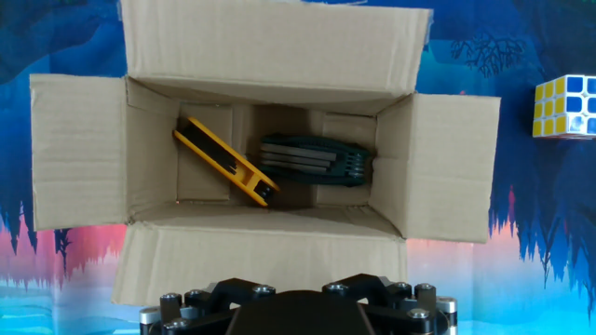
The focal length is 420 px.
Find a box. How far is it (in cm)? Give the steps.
Location: (264, 66)
Edge pixels: (33, 152), (494, 152)
Size in pixels = 494 - 33 = 461 px
Actual size ≈ 31.2 cm
Distance from the camera = focal length * actual size / size in pixels = 420 * 31.2 / 461 = 28.4 cm
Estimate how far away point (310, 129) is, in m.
0.44
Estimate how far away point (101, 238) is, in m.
0.44
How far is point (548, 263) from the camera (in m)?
0.45
